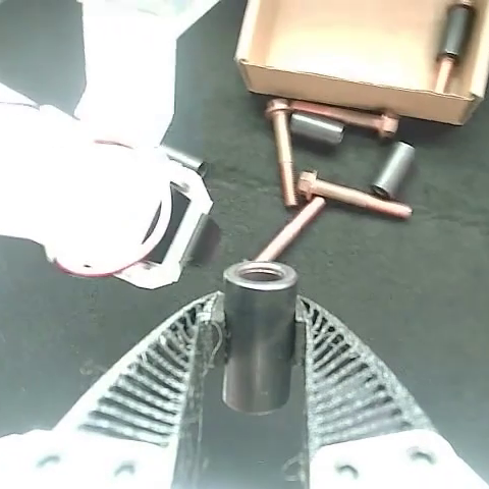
- If the brown cardboard box located at column 349, row 86 is the target, which direction of camera turn would correct the aim, right or left?
- right
- Laying a cloth over one half of the frame, left or right, which half leaves the part of the brown cardboard box located at column 349, row 86 covered?
- right
